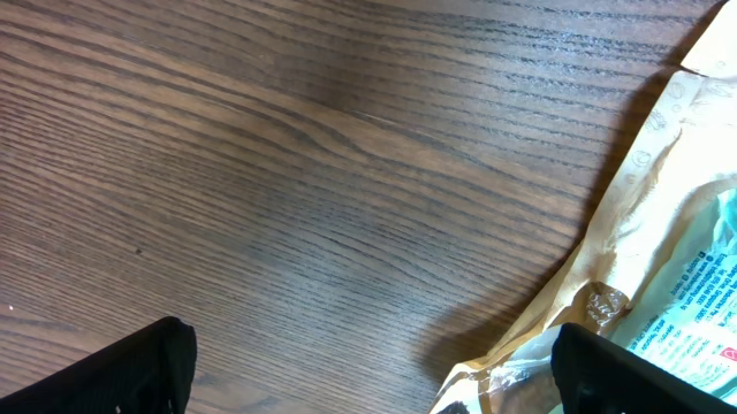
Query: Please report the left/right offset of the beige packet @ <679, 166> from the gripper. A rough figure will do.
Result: Right 11 cm
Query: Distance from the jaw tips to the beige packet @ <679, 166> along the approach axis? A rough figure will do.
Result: 5 cm
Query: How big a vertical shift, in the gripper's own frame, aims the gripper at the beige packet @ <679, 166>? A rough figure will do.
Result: Up 3 cm
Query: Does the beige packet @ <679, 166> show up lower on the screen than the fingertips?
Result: No
